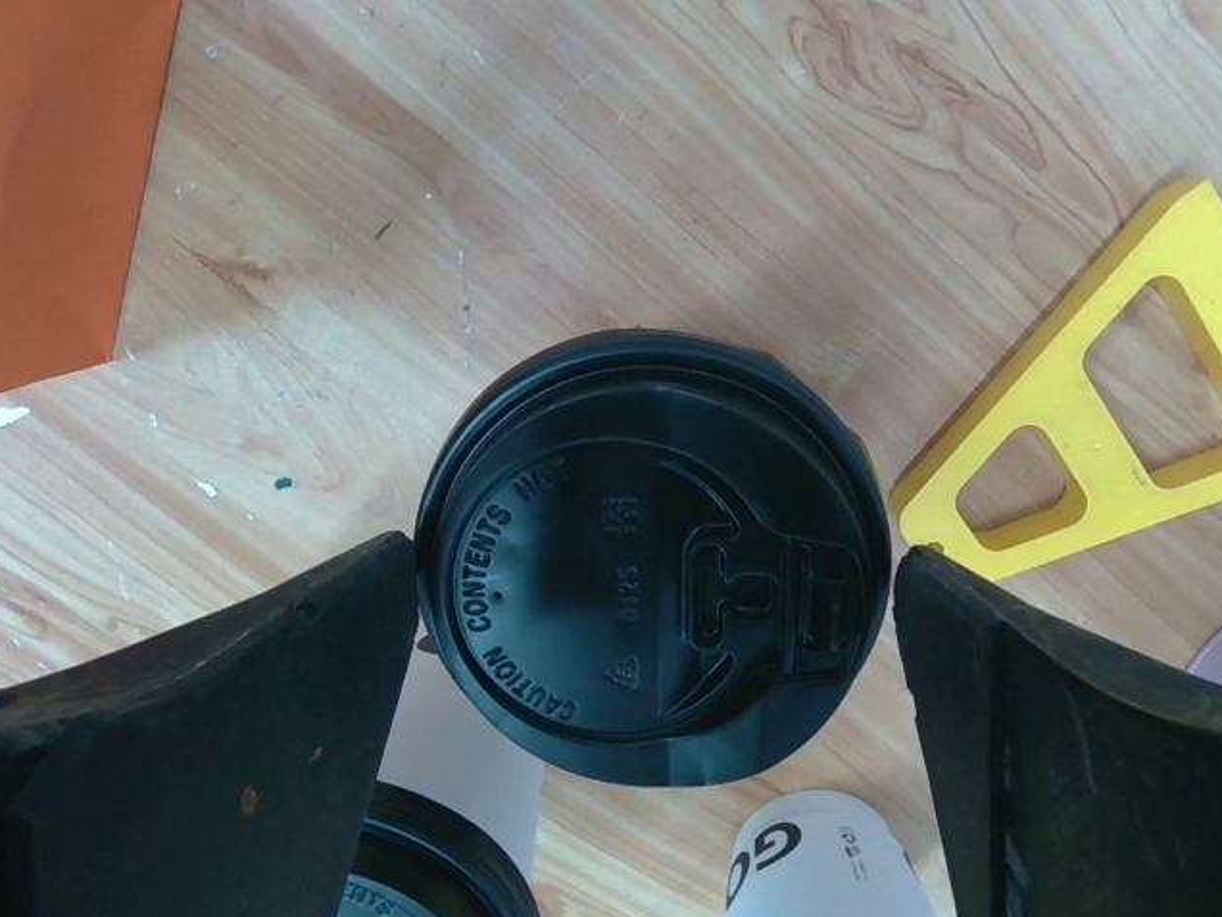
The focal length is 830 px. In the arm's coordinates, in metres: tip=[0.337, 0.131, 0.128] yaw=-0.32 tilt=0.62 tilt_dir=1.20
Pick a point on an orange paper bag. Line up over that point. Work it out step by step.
Orange paper bag: at (20, 77)
Where the gripper would land: (654, 556)
Offset right in the image: about -0.139 m
Offset up in the image: about 0.092 m
Image right, in the arm's axes = (cos(yaw), sin(yaw)) = (cos(-0.32), sin(-0.32)) = (0.949, -0.315)
Image up, in the arm's axes = (-sin(yaw), cos(yaw)) = (0.315, 0.949)
Move = offset right * image right + offset up * image up = -0.139 * (0.949, -0.315) + 0.092 * (0.315, 0.949) = (-0.103, 0.131) m
Target = tip + move = (0.337, 0.131) + (-0.103, 0.131) = (0.234, 0.262) m
Length of the move = sqrt((-0.103)^2 + 0.131^2) = 0.167 m
Lined up to begin with (within 0.02 m)? 0.167 >= 0.02, so no
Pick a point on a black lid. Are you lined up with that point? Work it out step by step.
Black lid: at (652, 537)
Where the gripper would land: (654, 556)
Offset right in the image: about 0.000 m
Offset up in the image: about 0.006 m
Image right, in the arm's axes = (cos(yaw), sin(yaw)) = (cos(-0.32), sin(-0.32)) = (0.949, -0.315)
Image up, in the arm's axes = (-sin(yaw), cos(yaw)) = (0.315, 0.949)
Move = offset right * image right + offset up * image up = 0.000 * (0.949, -0.315) + 0.006 * (0.315, 0.949) = (0.002, 0.006) m
Target = tip + move = (0.337, 0.131) + (0.002, 0.006) = (0.339, 0.137) m
Length of the move = sqrt(0.002^2 + 0.006^2) = 0.006 m
Lined up (within 0.02 m)? 0.006 < 0.02, so yes
